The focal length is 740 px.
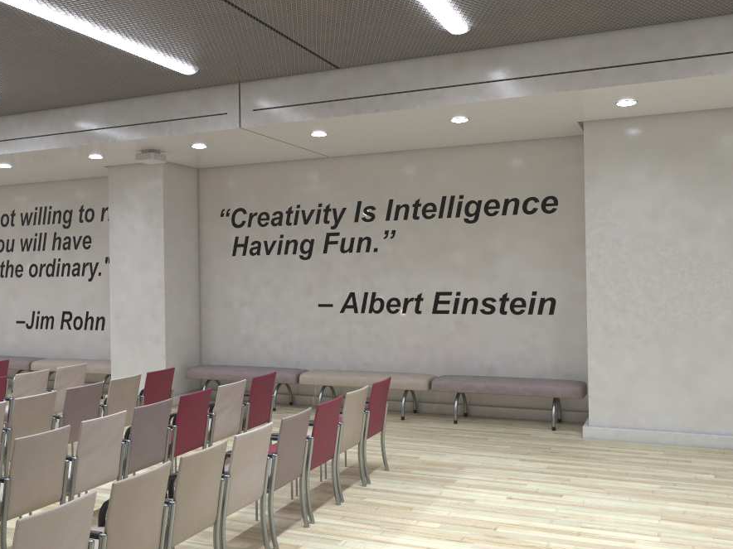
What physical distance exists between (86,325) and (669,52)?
9.57 m

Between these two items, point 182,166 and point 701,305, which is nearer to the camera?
point 701,305

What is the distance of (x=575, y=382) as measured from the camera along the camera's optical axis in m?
8.68

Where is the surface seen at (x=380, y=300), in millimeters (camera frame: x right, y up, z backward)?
(185, -362, -10054)

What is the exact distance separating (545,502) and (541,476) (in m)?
0.75

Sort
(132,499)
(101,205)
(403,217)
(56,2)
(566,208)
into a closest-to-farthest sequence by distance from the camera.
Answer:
(132,499) < (56,2) < (566,208) < (403,217) < (101,205)

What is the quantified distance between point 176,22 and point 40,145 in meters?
4.05

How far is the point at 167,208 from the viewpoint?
10483mm

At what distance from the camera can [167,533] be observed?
395 centimetres

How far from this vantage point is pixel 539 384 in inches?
343

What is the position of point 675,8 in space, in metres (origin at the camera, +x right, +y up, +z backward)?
(2.54, 2.19, -6.10)

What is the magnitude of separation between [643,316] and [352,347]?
3.90 m

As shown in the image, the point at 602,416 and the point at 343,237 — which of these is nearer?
the point at 602,416

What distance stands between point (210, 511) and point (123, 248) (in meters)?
7.12

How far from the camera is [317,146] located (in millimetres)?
9439

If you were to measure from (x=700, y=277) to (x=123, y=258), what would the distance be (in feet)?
25.0

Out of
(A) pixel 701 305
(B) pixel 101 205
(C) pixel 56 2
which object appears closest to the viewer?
(C) pixel 56 2

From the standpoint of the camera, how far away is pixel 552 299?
919cm

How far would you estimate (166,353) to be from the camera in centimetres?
1041

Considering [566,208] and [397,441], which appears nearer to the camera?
[397,441]

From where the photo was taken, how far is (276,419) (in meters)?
9.44

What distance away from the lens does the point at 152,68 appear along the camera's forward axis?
24.5 feet

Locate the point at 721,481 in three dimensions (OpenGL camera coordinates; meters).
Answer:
(3.09, -1.80, -6.50)
